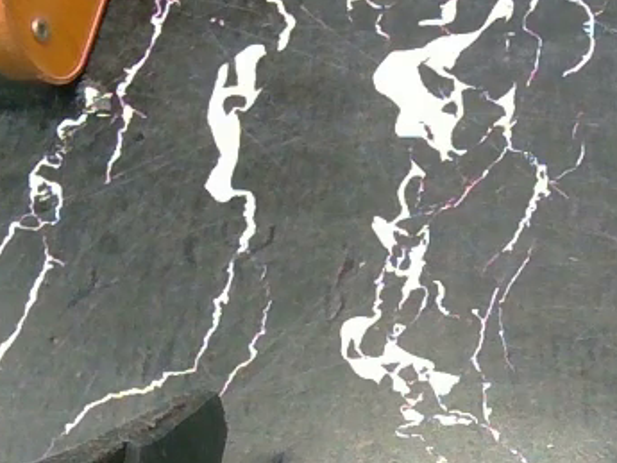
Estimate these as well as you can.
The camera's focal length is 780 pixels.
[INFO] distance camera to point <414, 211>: 20cm.
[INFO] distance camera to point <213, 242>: 21cm.
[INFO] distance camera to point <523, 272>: 19cm.
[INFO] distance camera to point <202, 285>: 20cm.
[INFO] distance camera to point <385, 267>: 20cm.
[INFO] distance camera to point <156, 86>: 24cm.
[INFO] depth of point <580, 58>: 21cm.
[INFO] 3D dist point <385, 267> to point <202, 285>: 5cm.
